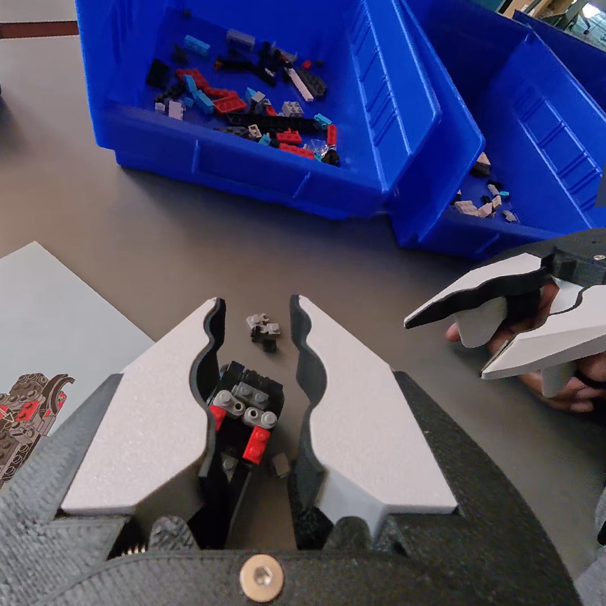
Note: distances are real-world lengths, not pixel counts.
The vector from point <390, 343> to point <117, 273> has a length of 19.6 centimetres.
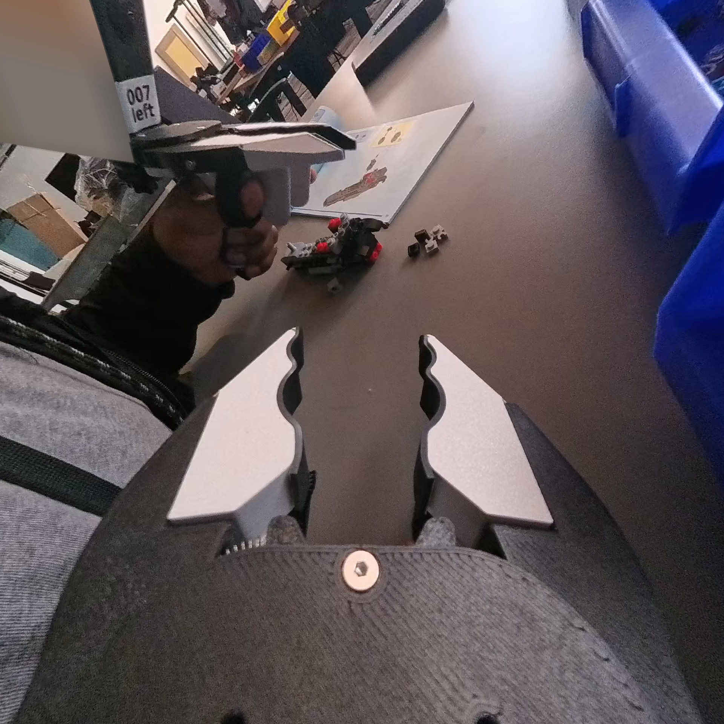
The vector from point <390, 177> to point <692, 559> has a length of 30.8 centimetres.
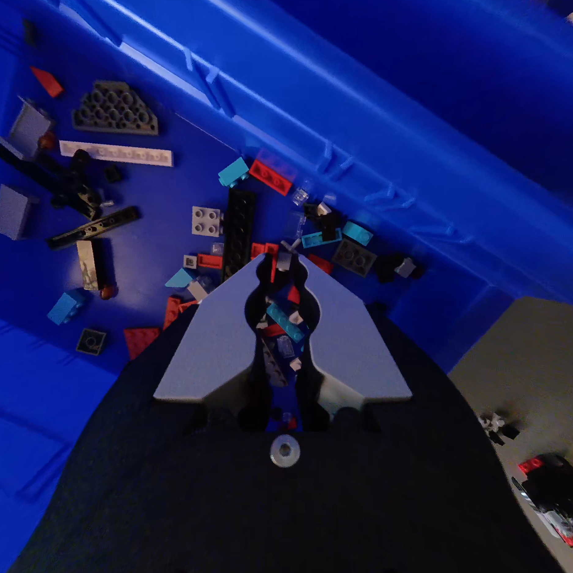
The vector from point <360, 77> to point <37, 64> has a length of 19.2 centimetres.
